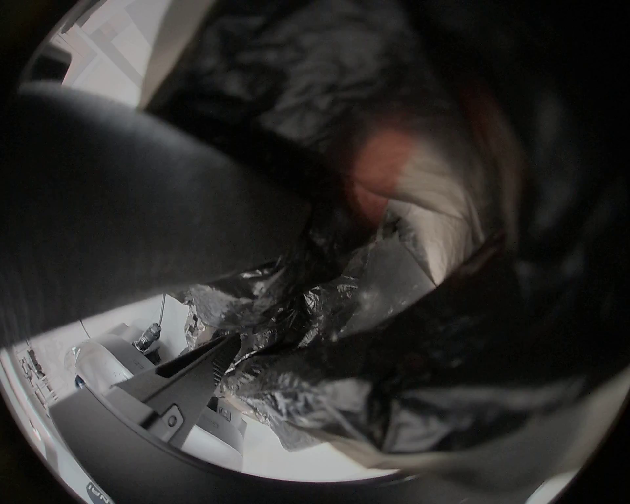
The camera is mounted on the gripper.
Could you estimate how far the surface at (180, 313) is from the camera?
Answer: 12.8 inches
